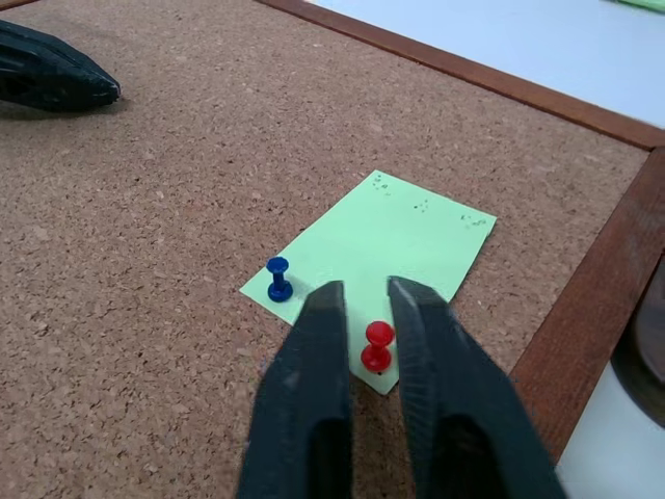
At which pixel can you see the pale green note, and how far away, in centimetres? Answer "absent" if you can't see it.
(401, 228), 14.2 cm

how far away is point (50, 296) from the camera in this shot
Approximately 12.3 cm.

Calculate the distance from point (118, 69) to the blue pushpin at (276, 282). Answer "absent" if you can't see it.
Approximately 17.0 cm.

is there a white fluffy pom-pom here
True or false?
False.

